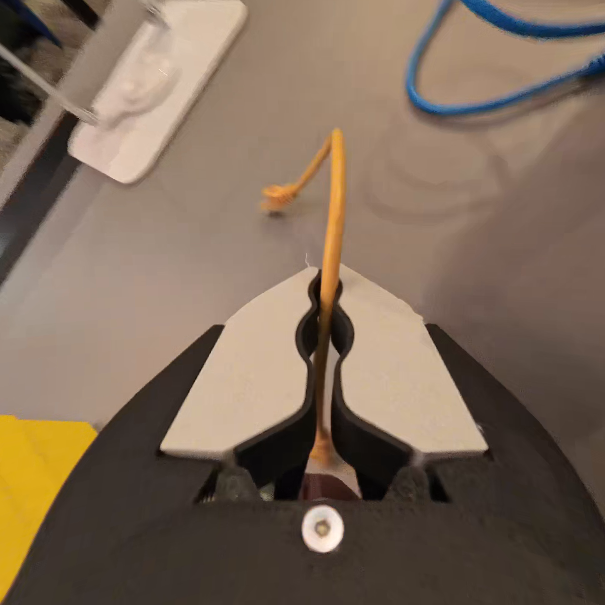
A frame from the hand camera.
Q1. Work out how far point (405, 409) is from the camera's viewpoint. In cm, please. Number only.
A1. 7.0

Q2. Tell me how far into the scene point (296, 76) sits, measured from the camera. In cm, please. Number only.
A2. 28.5

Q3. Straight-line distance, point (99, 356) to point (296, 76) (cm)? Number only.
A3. 29.2

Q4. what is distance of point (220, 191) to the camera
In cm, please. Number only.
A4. 28.9

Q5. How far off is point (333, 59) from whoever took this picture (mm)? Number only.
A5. 270

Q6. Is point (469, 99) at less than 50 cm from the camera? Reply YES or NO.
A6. YES.

